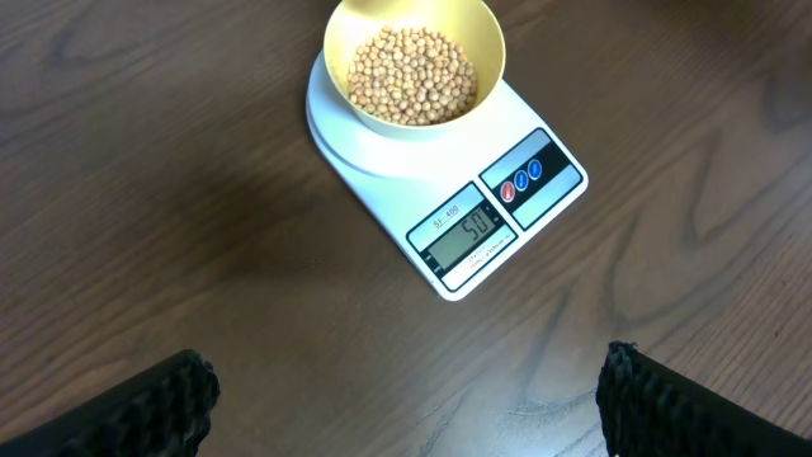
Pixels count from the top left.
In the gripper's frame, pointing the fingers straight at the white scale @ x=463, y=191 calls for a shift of 4 cm to the right and 4 cm down.
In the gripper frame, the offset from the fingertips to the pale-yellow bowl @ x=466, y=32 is 4 cm to the right, 7 cm up and 26 cm forward.
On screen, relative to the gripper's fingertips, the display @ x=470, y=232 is higher.
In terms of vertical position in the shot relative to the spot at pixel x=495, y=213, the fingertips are further down.
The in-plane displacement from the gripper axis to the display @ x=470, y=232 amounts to 5 cm to the right and 7 cm down.
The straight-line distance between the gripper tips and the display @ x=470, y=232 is 22 cm.
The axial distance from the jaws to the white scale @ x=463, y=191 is 22 cm.
